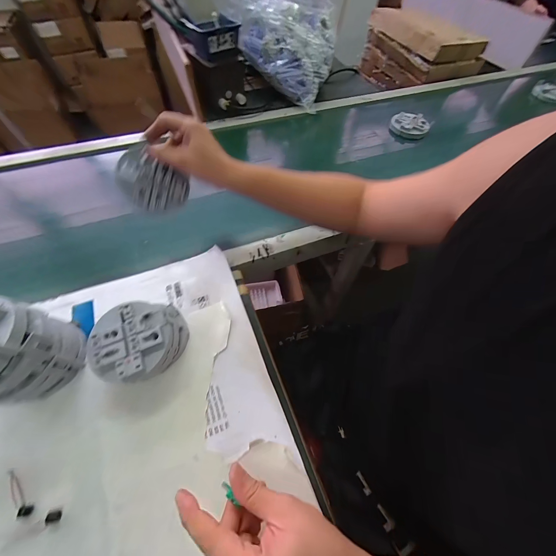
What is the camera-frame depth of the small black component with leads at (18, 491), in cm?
27.4
